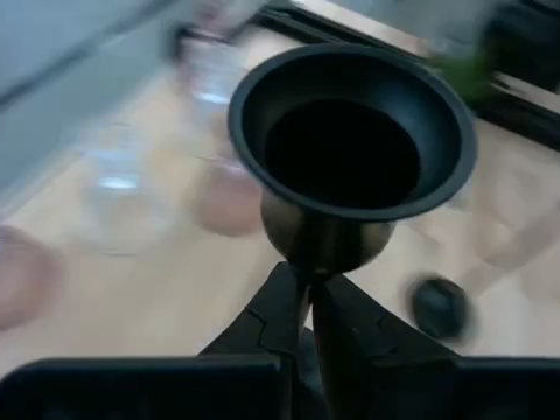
Depth of pixel 307,65 from the viewer (mm)? No need to be exact.
=> Approximately 81 millimeters.
How far away does pixel 314,82 sit from the point where this was shot (mm)? No need to be exact.
=> Approximately 83 millimeters.
In terms of distance from the camera, does pixel 406,237 exceed pixel 50,209?
=> Yes.
